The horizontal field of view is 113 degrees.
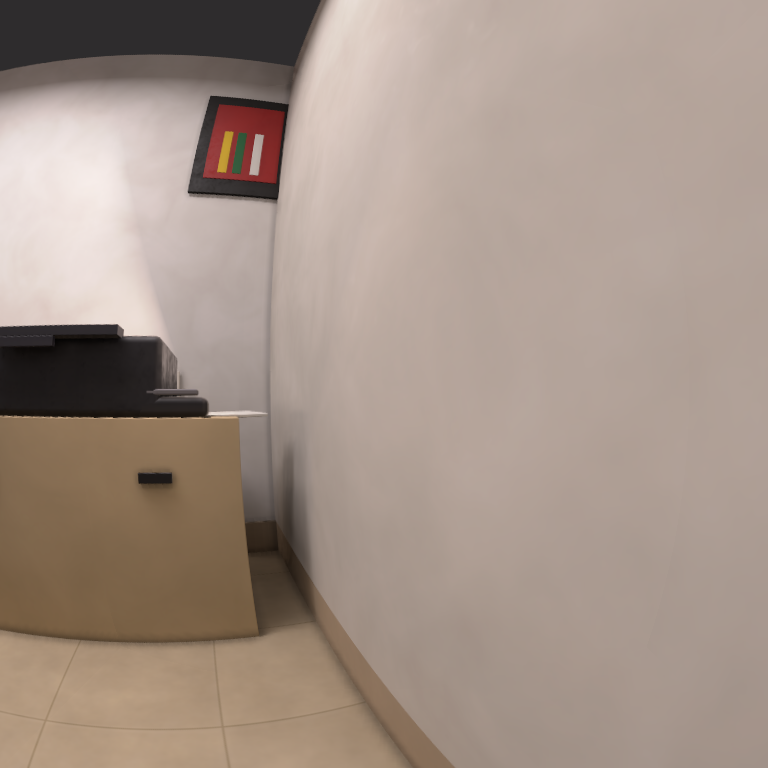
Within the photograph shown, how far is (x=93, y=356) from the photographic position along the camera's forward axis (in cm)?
90.0

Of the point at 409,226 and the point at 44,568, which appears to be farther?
the point at 44,568

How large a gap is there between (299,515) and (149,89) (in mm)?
2537

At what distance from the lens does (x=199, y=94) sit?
1.72 meters

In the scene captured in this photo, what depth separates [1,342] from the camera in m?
0.73

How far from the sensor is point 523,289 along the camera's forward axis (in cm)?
34.0

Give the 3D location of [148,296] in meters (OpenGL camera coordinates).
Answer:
(-1.144, 0.425, -1.618)

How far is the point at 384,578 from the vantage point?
623 millimetres

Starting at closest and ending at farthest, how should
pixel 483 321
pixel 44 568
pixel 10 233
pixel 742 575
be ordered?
pixel 742 575 < pixel 483 321 < pixel 44 568 < pixel 10 233

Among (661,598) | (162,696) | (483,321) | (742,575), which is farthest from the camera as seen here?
(162,696)

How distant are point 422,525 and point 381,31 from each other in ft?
3.36

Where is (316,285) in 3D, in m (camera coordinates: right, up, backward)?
(-0.186, 0.271, -1.036)

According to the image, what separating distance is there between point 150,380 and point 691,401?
1.16 meters

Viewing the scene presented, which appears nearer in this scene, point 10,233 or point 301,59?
point 10,233

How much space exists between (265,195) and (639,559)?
2163 mm

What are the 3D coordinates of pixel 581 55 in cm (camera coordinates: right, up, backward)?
(18.0, 29.9, -23.1)

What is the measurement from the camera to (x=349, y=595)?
0.80m

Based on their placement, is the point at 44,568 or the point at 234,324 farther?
the point at 234,324

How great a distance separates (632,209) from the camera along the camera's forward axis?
0.23 meters

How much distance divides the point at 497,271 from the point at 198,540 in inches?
40.81

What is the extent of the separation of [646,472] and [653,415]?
0.04m

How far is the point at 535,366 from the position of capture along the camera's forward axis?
1.079 ft

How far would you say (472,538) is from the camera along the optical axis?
406 mm
